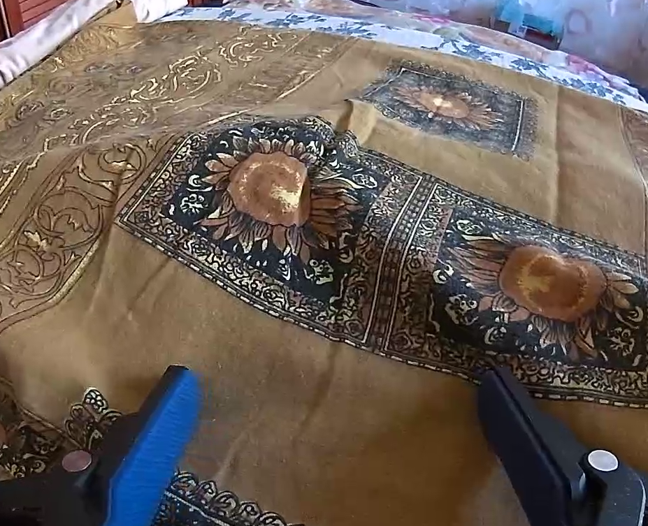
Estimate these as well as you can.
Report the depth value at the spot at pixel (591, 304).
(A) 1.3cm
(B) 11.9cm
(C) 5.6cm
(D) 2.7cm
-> B
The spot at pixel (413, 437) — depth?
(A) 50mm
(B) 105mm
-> B
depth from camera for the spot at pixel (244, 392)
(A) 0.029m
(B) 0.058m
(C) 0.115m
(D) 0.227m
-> C
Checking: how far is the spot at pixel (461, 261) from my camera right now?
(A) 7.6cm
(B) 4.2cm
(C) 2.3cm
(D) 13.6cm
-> D
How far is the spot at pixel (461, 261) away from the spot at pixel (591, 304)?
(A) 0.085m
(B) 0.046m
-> B
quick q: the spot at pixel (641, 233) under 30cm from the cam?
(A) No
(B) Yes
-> B
